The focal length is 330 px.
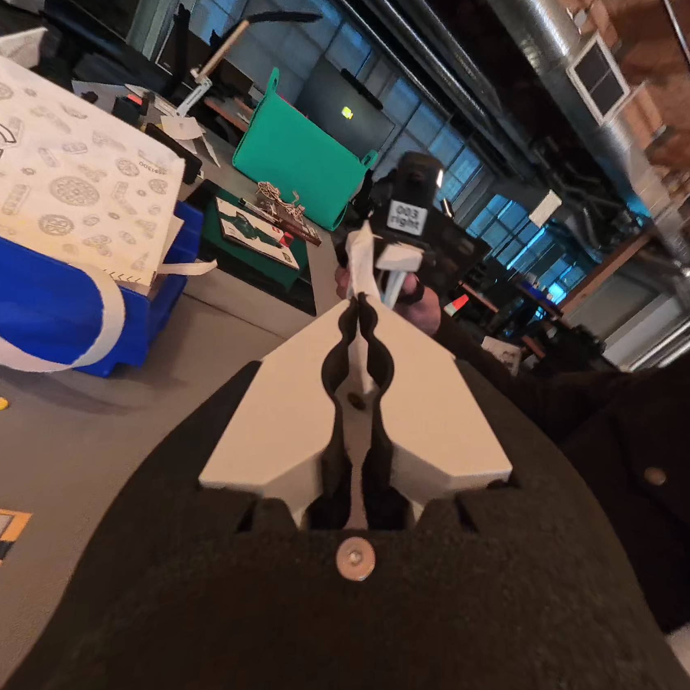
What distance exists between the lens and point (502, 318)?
434.7cm

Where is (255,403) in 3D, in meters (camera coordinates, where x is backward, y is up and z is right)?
(-0.084, -0.014, -0.022)

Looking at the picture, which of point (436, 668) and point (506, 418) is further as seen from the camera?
point (506, 418)

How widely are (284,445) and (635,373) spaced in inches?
19.01

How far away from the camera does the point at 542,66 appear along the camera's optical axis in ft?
9.35

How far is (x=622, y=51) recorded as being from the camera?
120.13 inches

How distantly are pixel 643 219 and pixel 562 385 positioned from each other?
5.23 metres

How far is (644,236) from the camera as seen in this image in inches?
161.51

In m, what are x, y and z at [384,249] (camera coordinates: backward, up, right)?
(-0.242, 0.072, 0.031)

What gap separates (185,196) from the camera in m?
0.68

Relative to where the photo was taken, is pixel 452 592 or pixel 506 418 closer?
pixel 452 592

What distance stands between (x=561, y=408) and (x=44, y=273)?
0.53 m

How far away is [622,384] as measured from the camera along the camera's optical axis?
1.262 ft

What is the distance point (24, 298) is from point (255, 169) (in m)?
1.02

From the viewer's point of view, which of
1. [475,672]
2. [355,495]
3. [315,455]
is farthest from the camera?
[355,495]

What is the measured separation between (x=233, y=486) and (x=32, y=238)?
0.31m

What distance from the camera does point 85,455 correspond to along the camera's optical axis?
0.812ft

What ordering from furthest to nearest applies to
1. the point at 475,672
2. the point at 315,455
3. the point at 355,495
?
1. the point at 355,495
2. the point at 315,455
3. the point at 475,672

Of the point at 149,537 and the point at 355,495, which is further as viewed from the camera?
the point at 355,495

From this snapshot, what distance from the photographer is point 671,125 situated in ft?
11.14

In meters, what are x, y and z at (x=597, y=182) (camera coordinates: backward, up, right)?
(-4.491, 2.395, 3.718)

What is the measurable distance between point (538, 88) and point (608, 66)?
1656 millimetres

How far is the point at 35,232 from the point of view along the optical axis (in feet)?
0.86
